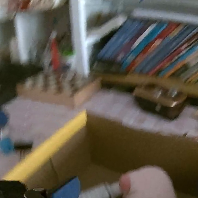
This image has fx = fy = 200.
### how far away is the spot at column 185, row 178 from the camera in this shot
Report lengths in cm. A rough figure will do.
27 cm

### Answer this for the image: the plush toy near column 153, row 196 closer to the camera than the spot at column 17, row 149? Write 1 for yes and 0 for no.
1

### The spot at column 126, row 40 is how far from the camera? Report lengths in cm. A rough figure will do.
68 cm

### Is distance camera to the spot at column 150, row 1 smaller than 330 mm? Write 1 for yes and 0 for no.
0

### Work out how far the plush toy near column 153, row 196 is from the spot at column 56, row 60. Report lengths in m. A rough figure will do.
0.67 m

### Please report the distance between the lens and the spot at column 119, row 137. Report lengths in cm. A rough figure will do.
31 cm

